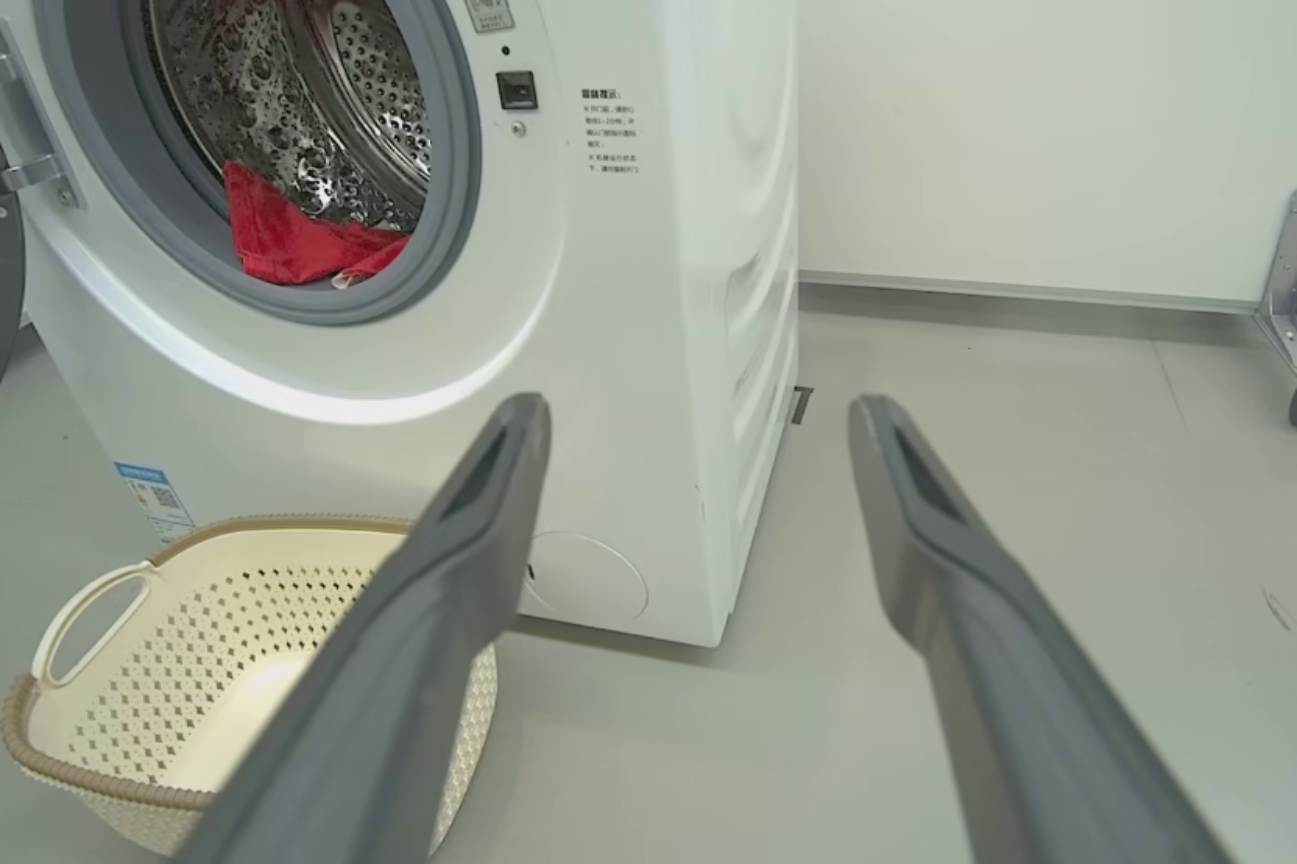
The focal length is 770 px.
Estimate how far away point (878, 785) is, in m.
0.552
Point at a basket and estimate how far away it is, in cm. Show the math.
Location: (131, 727)
Edge pixels: (72, 793), (270, 520)
Size in pixels = √((270 − 72)² + (793 − 520)²) = 337 px
Actual size ≈ 23.6 cm
Distance = focal length × actual size / size in pixels = 770 × 23.6 / 337 = 53.9 cm
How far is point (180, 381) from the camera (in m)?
0.622
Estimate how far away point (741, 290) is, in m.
0.571
